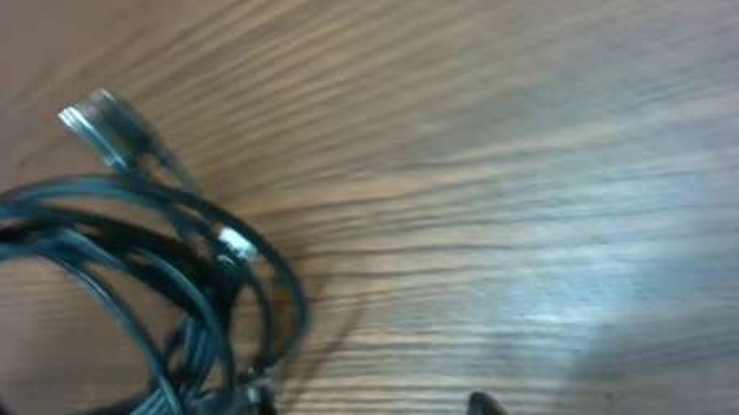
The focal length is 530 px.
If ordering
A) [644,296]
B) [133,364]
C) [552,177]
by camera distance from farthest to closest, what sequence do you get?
[133,364]
[552,177]
[644,296]

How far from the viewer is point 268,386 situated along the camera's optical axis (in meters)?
0.228

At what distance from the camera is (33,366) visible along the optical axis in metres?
0.297

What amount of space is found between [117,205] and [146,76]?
7.6cm

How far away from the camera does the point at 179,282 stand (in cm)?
17.8

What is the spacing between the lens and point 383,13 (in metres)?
0.249

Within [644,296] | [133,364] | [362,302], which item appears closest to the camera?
[644,296]

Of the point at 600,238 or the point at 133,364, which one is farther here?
the point at 133,364

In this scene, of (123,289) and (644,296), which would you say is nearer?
(644,296)

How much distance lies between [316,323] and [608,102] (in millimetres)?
147

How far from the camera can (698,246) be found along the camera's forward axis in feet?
0.580

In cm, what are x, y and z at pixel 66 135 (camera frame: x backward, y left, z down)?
(-32.7, 18.5, -4.4)

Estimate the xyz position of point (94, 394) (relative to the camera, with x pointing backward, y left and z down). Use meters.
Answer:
(-0.274, 0.143, 0.097)

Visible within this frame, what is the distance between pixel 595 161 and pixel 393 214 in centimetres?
8.1

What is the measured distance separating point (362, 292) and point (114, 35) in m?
0.232

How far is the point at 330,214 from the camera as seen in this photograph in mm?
238

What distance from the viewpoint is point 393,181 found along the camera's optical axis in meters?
0.229

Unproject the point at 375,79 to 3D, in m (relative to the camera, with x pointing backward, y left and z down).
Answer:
(-0.243, -0.003, -0.058)

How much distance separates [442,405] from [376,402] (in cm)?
2.7

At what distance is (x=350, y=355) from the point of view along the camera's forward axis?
220 mm

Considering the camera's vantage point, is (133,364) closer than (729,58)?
No

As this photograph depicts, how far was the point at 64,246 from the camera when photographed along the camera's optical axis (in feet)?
0.530
